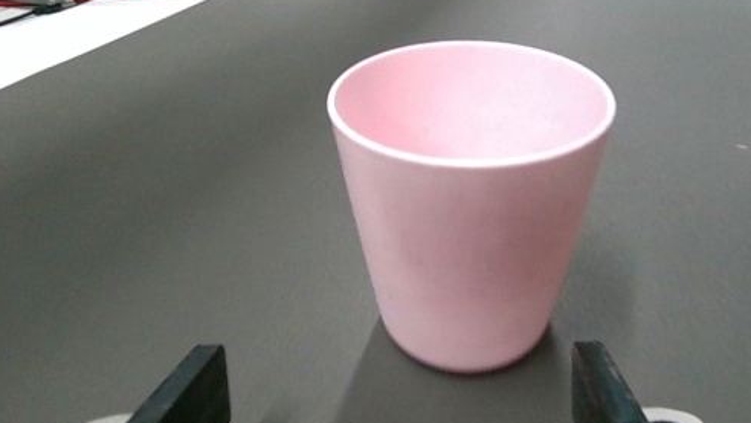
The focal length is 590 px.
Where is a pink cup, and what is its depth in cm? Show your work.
Pixel: (470, 141)
Endpoints: (400, 343), (489, 43)
Span in pixels = sqrt((489 - 400)**2 + (343 - 43)**2) = 313 px
Real span ~ 9.6 cm
Distance from the camera = focal length * real span / span in pixels = 590 * 9.6 / 313 = 18.1 cm
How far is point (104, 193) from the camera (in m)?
0.262
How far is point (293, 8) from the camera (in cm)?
49.5
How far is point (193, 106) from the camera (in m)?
0.336
